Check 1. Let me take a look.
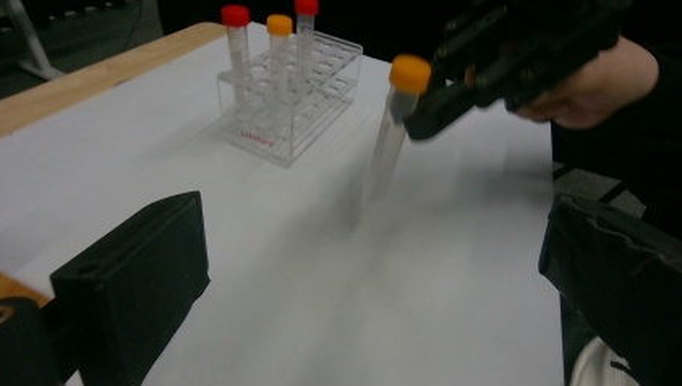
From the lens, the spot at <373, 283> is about 264 millimetres away.
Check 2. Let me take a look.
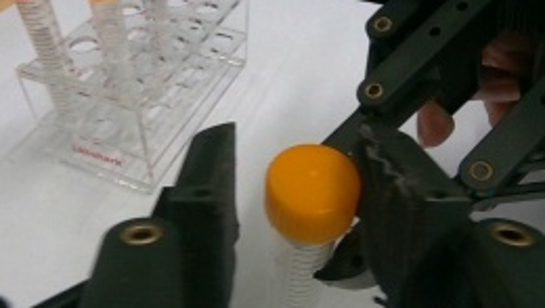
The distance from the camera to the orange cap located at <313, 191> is 98 millimetres.
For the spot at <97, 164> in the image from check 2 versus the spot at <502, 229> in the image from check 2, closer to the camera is the spot at <502, 229> in the image from check 2.
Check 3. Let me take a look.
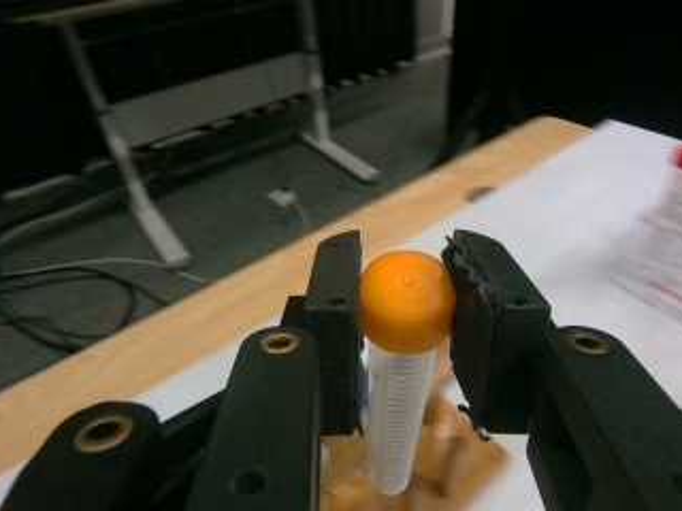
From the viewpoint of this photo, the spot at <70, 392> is 383 millimetres away.
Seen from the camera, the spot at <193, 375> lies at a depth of 360 millimetres.
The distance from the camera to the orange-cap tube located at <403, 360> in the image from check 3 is 97 millimetres.
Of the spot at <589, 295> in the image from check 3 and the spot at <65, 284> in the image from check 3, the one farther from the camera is the spot at <65, 284> in the image from check 3.
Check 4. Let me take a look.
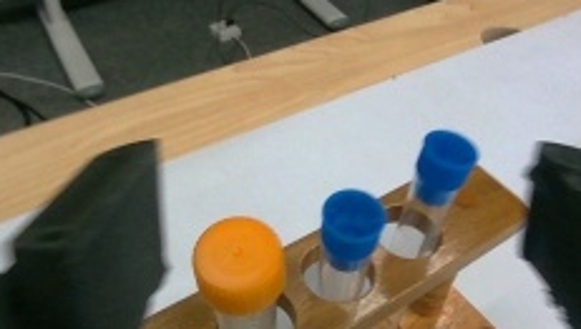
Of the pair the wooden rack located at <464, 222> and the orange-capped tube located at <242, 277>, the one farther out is the wooden rack.
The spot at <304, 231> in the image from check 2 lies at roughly 97 millimetres from the camera.
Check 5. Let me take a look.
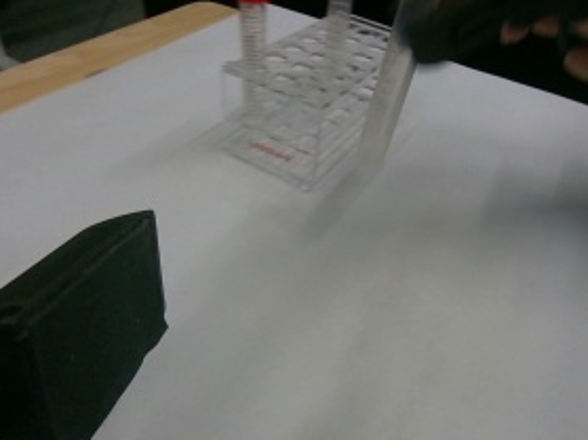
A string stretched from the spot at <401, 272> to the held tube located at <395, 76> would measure 128 millimetres.
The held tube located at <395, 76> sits 208 millimetres from the camera.
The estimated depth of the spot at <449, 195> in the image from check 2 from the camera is 68 millimetres.
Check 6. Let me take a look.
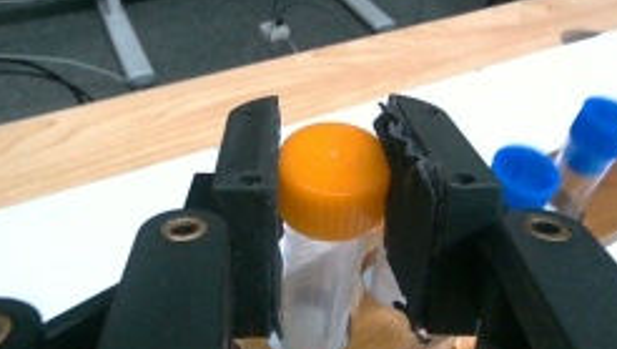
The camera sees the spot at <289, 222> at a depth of 94 millimetres.
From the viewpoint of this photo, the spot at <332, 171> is 93 millimetres away.
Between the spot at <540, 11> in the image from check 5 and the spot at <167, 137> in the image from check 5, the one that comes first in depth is the spot at <540, 11> in the image from check 5.
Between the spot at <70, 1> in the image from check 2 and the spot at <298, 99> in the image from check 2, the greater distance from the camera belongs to the spot at <70, 1> in the image from check 2.
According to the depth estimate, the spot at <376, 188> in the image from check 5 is 345 millimetres from the camera.
